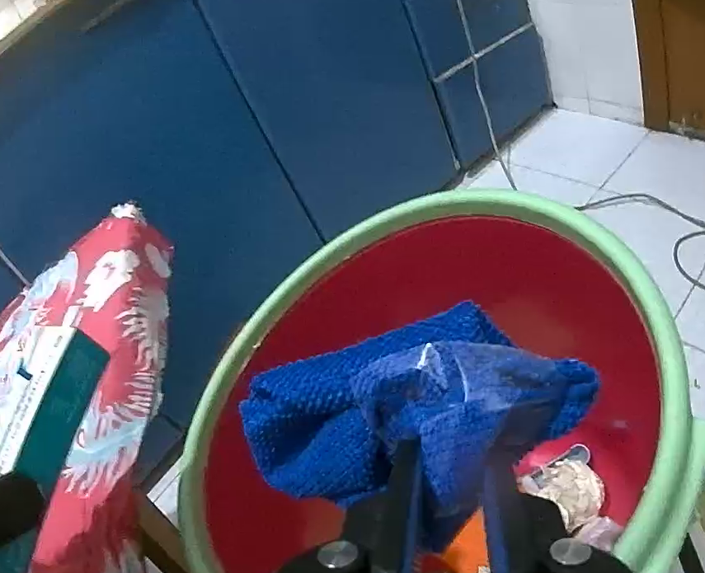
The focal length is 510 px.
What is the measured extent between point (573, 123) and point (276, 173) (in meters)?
0.80

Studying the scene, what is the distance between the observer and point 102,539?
0.18 m

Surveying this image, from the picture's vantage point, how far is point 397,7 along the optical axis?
2.939 feet

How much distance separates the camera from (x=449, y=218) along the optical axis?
0.28 meters

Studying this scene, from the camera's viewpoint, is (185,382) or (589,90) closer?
(185,382)

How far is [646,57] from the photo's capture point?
93.7 cm

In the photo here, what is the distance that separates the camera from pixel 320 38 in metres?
0.83

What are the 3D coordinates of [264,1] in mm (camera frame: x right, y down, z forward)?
(-168, -476, 748)

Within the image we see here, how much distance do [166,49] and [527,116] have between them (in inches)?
36.21

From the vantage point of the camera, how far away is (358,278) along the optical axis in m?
0.31

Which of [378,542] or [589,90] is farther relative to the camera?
[589,90]

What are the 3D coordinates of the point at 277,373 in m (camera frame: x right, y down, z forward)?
(-0.021, 0.023, 0.136)

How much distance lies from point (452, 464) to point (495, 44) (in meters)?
1.19

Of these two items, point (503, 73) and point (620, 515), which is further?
point (503, 73)

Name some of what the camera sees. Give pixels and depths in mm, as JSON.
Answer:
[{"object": "blue knitted cloth", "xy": [355, 425], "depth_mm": 125}, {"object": "bucket", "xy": [669, 342], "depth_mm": 161}]

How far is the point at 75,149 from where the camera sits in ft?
2.18

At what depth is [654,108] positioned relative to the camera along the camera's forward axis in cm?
101.9

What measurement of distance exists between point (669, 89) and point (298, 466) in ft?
4.01
